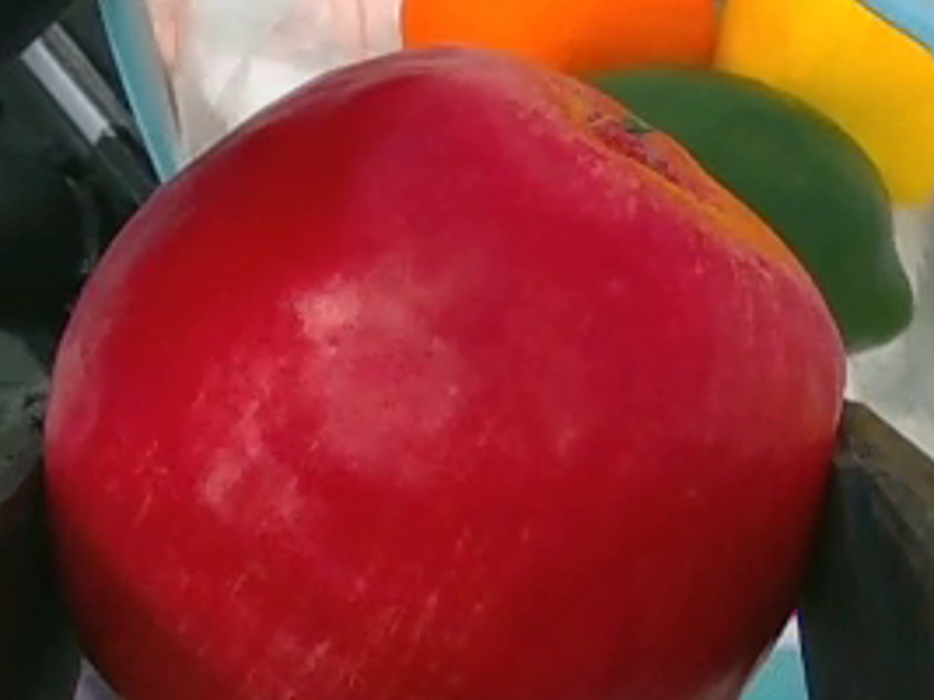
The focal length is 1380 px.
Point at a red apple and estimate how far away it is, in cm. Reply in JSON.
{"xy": [442, 421], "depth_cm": 10.2}
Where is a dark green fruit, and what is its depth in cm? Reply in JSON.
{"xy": [764, 141], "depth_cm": 26.0}
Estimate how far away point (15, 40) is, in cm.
15.2
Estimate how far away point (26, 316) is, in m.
0.467
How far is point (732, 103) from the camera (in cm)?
26.6
